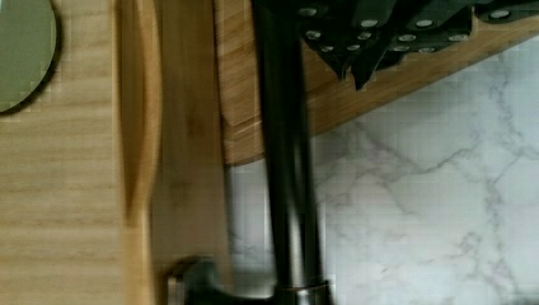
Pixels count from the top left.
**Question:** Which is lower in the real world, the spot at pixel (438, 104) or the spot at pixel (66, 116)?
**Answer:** The spot at pixel (438, 104)

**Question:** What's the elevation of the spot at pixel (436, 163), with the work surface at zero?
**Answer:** 0 cm

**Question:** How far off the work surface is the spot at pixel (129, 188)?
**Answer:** 11 cm

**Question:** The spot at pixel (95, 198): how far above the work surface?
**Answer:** 3 cm

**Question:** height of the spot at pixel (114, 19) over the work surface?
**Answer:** 12 cm

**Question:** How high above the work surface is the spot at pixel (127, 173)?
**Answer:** 11 cm

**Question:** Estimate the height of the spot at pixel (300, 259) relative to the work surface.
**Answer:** 9 cm

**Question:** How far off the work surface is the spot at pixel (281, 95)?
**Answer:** 9 cm

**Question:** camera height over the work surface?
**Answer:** 25 cm

